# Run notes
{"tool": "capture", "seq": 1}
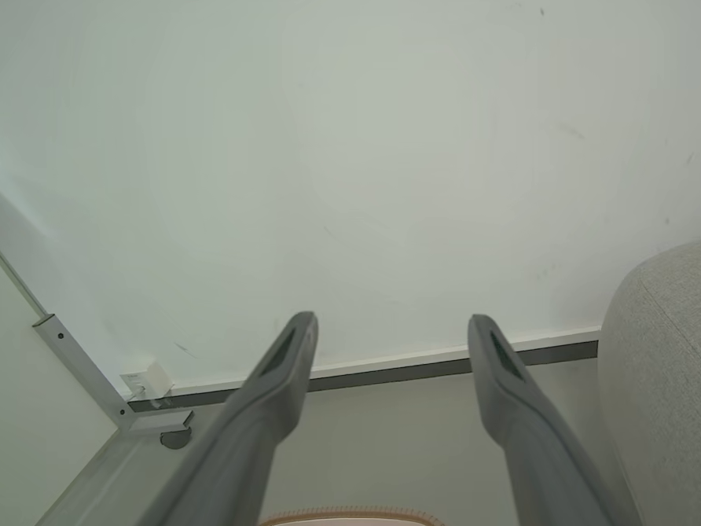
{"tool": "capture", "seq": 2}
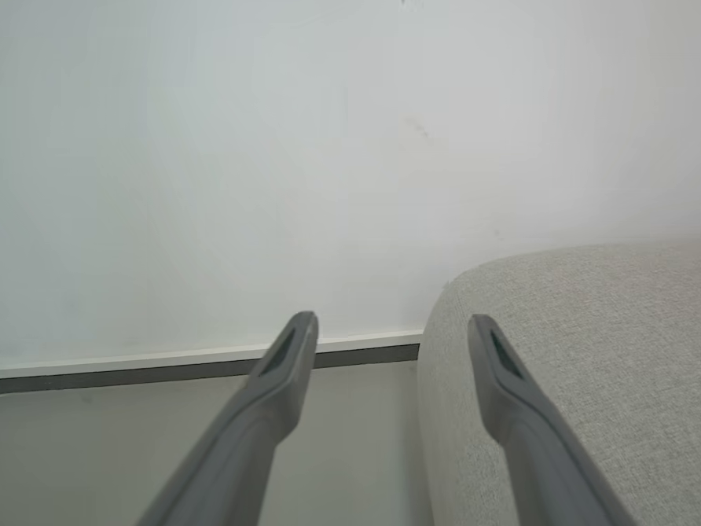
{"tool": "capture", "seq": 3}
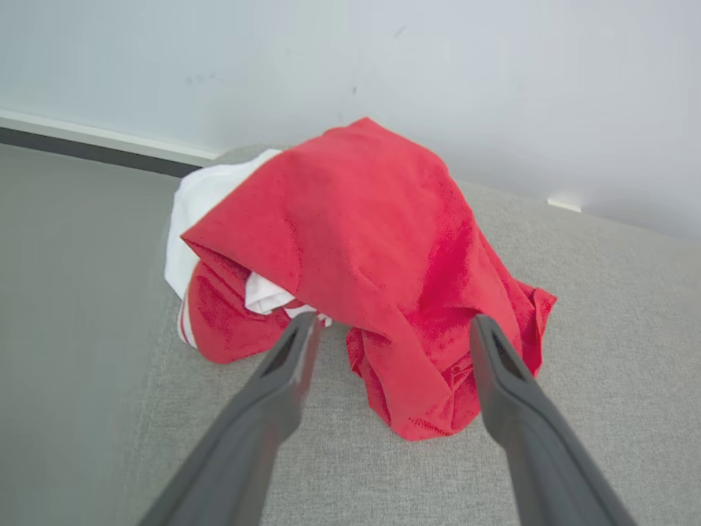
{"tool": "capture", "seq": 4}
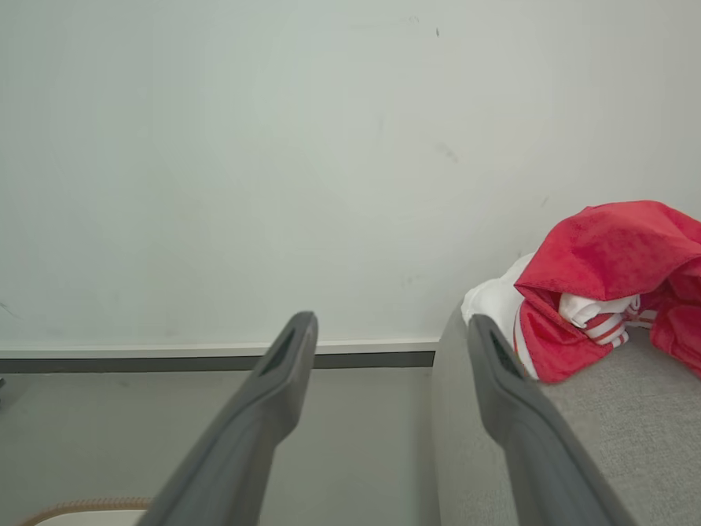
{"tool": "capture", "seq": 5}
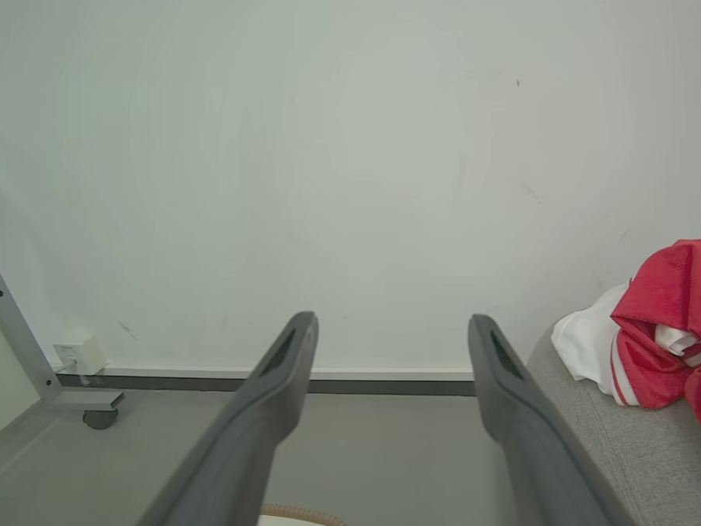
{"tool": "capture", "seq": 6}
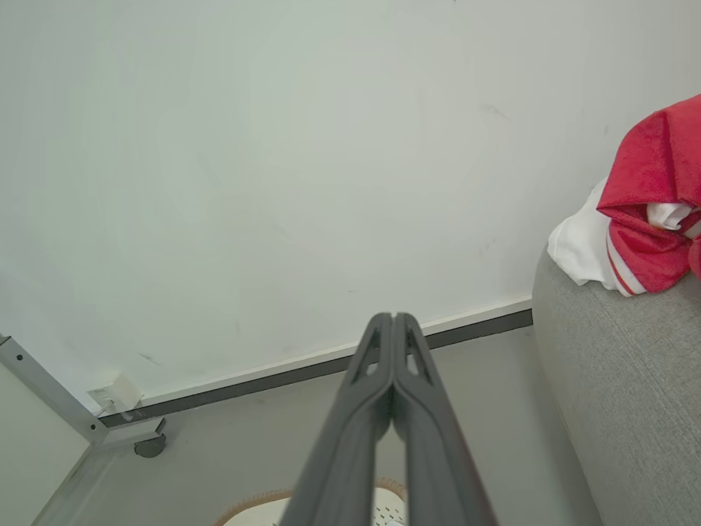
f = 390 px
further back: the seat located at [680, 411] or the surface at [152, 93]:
The surface at [152, 93].
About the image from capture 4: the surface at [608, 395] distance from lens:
24.1 centimeters.
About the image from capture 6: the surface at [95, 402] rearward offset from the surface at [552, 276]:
61.5 centimeters.
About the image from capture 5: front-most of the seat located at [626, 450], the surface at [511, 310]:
The seat located at [626, 450].
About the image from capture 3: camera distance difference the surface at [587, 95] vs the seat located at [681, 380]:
20.2 centimeters.
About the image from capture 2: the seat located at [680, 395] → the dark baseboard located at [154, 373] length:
83.8 centimeters.
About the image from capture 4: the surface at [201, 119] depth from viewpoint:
62.3 centimeters.
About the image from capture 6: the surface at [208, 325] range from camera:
88.2 centimeters.
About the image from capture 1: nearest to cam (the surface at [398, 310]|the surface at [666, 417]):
The surface at [666, 417].
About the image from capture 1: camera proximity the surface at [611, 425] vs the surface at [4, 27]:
The surface at [611, 425].
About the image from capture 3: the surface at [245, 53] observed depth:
49.5 centimeters.
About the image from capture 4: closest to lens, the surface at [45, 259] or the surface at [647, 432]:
The surface at [647, 432].
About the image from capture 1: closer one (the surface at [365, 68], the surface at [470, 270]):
The surface at [365, 68].
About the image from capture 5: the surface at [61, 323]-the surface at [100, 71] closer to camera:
The surface at [100, 71].
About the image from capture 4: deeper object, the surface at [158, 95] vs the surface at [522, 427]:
The surface at [158, 95].
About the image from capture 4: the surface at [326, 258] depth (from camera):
70.0 centimeters.
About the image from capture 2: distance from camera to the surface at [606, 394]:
21.3 centimeters.
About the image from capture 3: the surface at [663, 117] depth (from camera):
46.2 centimeters.
